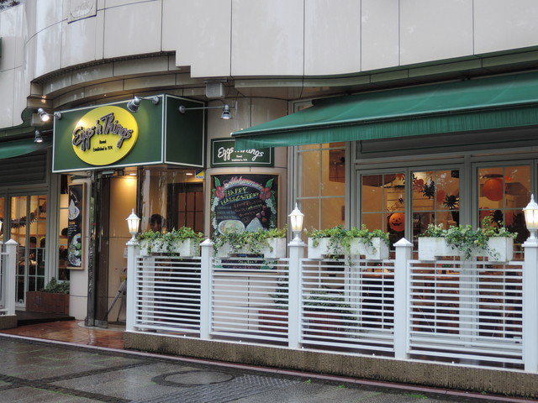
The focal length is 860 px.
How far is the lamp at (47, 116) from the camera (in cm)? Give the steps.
Endpoints: (37, 112), (61, 118)
True span ≈ 40.2 cm
Span in the image = √((61 - 37)² + (118 - 112)²) = 25 px
Depth = focal length × true span / span in the image = 860 × 40.2 / 25 = 1382.9 cm
